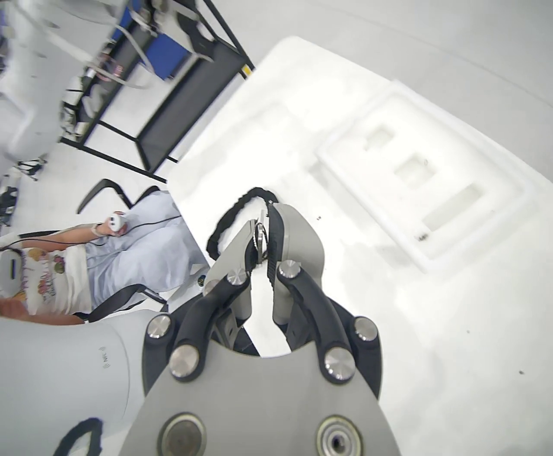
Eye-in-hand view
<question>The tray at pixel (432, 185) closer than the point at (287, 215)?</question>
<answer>No</answer>
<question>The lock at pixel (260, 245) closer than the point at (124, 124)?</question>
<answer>Yes</answer>
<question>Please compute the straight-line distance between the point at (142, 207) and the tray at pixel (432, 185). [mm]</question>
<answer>948 millimetres</answer>
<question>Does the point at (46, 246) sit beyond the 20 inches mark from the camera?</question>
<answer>Yes</answer>
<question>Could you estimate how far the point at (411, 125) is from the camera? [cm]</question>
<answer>35.8 centimetres</answer>
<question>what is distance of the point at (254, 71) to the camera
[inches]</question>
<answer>24.2 inches</answer>
